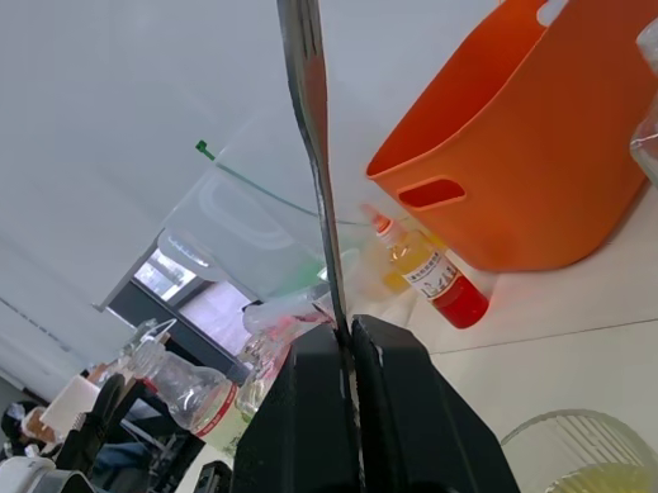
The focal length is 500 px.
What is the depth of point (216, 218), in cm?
66.1
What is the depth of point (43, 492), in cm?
15.7
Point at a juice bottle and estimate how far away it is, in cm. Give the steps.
Pixel: (415, 256)
Opposite edges: (405, 278), (435, 247)
Size in the image = √((435 − 405)² + (278 − 247)²) = 43 px
Real size ≈ 3.7 cm
Depth = focal length × real size ÷ size in the image = 500 × 3.7 ÷ 43 = 43.0 cm
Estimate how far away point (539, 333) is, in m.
0.376
